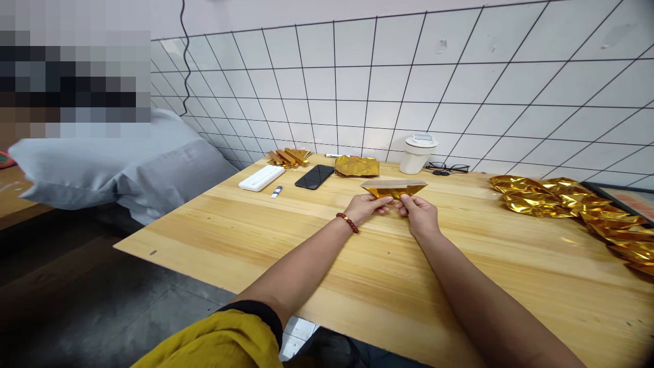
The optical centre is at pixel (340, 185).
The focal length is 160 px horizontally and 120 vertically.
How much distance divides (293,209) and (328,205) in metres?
0.091

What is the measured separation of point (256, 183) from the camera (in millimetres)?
482

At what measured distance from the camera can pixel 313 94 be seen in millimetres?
513

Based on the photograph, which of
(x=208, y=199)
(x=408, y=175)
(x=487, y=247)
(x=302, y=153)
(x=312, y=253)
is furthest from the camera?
(x=302, y=153)

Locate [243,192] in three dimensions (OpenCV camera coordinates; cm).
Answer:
(-29.0, 2.7, 48.3)

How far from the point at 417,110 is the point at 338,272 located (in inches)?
22.84

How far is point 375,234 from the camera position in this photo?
1.163ft

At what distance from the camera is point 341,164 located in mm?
592

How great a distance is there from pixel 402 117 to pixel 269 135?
53.4 centimetres

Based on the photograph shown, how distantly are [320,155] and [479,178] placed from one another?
0.591m

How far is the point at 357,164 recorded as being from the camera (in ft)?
1.918

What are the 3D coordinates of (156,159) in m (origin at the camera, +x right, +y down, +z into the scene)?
(-0.547, -0.104, 0.479)

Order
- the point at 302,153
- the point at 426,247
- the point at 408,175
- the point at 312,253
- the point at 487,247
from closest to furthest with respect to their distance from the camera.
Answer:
the point at 312,253 < the point at 426,247 < the point at 487,247 < the point at 408,175 < the point at 302,153

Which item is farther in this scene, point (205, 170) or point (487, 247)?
point (205, 170)

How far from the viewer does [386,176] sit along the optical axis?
55.0 centimetres

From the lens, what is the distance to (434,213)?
13.01 inches

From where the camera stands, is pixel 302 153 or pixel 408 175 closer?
pixel 408 175

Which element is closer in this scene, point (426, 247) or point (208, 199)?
point (426, 247)

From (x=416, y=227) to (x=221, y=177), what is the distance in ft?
2.488

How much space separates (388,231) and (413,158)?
311 mm

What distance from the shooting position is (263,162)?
0.647 m

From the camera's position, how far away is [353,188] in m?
0.492

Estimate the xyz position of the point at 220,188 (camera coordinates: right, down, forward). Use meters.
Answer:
(-0.373, 0.012, 0.502)
